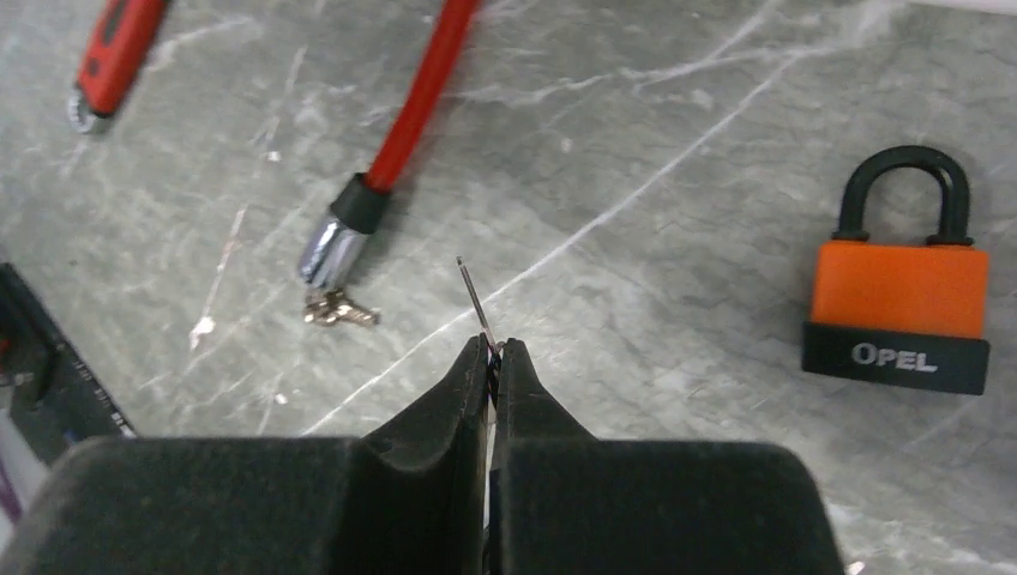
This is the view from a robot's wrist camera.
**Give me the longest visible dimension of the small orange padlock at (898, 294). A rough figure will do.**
7 cm

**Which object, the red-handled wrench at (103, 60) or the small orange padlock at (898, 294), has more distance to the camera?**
the red-handled wrench

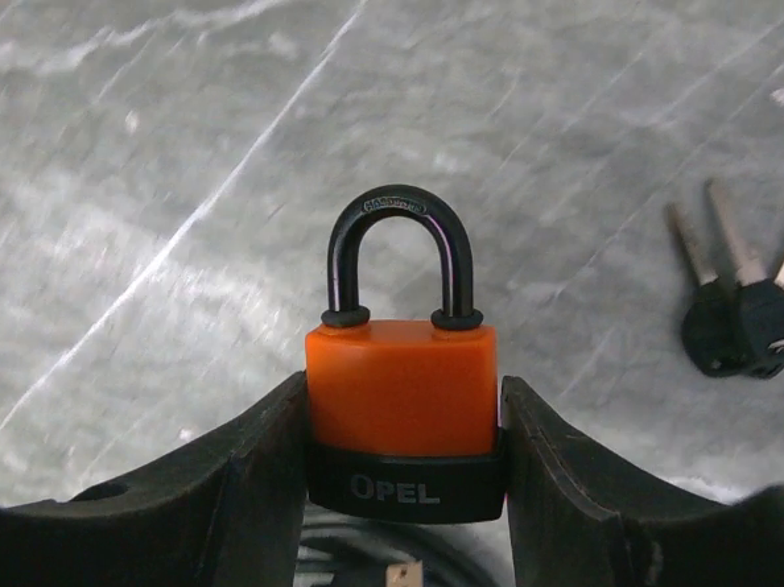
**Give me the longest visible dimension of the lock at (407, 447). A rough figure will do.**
7 cm

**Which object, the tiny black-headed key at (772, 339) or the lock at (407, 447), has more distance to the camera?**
the tiny black-headed key

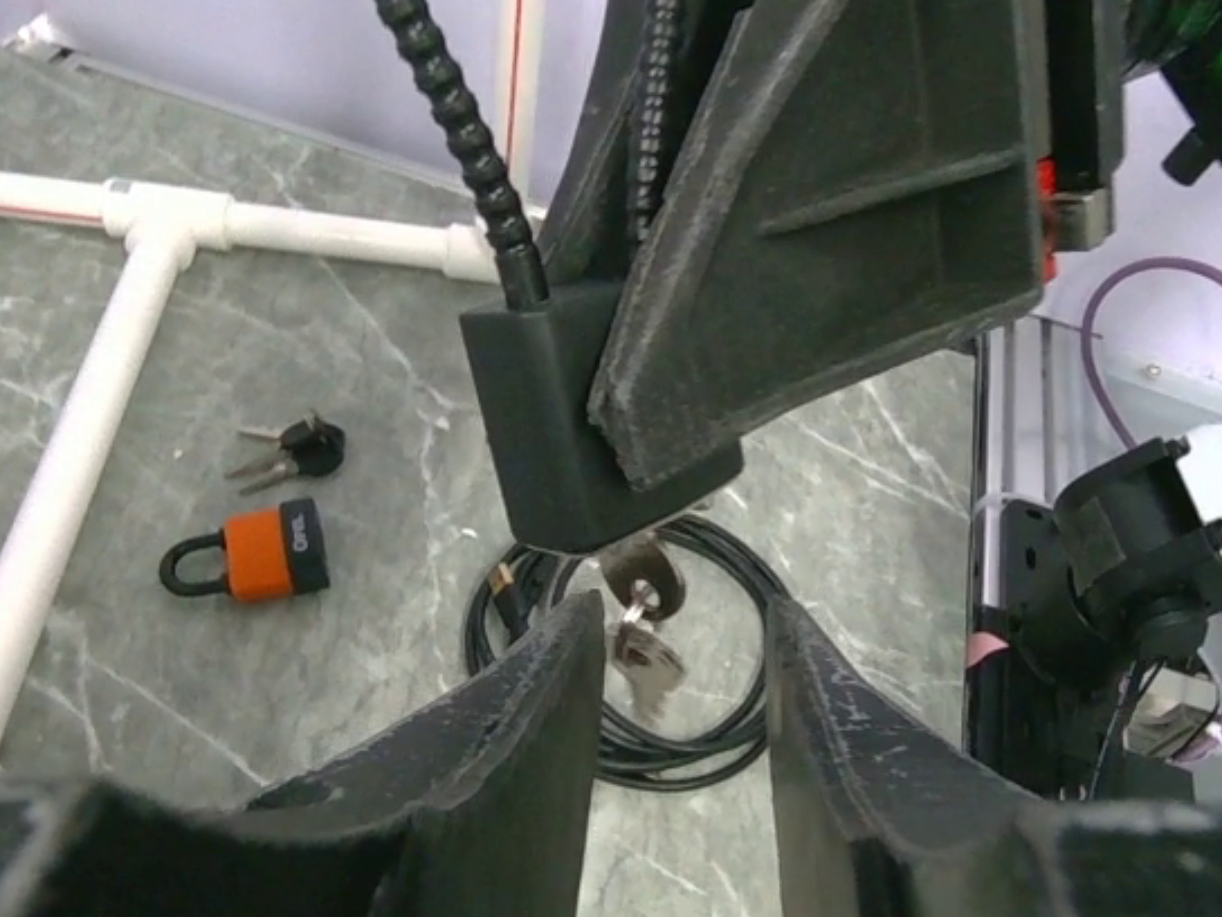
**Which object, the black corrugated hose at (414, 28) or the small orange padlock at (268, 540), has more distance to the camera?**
the small orange padlock

